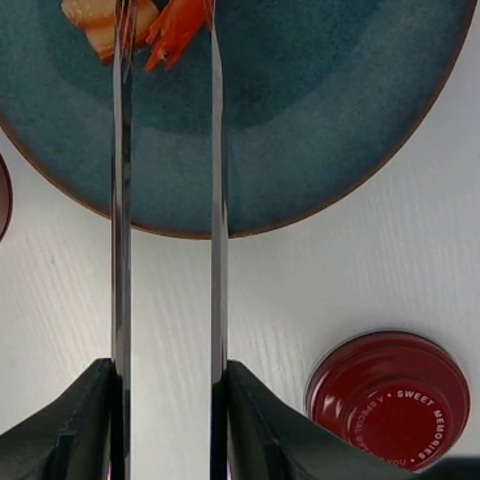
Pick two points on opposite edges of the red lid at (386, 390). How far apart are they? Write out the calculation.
True size ≈ 7.9 cm
Endpoints: (325, 359), (462, 428)
Size in the image = √((462 - 325)² + (428 - 359)²) = 153 px
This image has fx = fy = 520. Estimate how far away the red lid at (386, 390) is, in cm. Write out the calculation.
Depth = focal length · true size / size in the image = 520 · 7.9 / 153 = 26.8 cm
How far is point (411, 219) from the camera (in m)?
0.255
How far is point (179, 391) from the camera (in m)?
0.297
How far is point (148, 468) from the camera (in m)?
0.316
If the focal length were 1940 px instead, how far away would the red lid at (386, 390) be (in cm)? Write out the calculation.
Depth = focal length · true size / size in the image = 1940 · 7.9 / 153 = 100.2 cm
